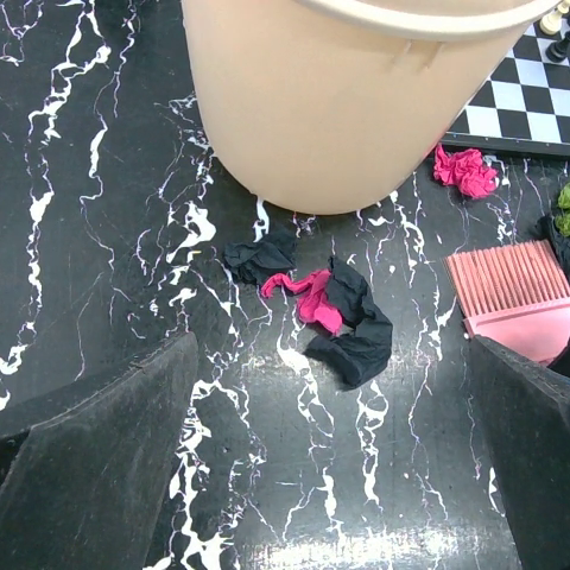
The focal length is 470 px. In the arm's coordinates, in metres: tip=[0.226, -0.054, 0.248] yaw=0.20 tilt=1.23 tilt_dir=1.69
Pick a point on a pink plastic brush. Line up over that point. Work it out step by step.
Pink plastic brush: at (517, 299)
Where the gripper would land: (266, 409)
Error right in the image ≈ 0.225 m
Error up in the image ≈ 0.105 m
Image right, in the arm's axes = (cos(yaw), sin(yaw)) = (cos(0.20), sin(0.20)) = (0.980, 0.199)
Image up, in the arm's axes = (-sin(yaw), cos(yaw)) = (-0.199, 0.980)
Move = error right · image right + error up · image up = 0.225 · (0.980, 0.199) + 0.105 · (-0.199, 0.980) = (0.200, 0.148) m
Goal = tip + move = (0.226, -0.054) + (0.200, 0.148) = (0.426, 0.094) m
Distance to move = √(0.200² + 0.148²) = 0.249 m
Lined up to begin with (within 0.02 m)? 0.249 ≥ 0.02, so no
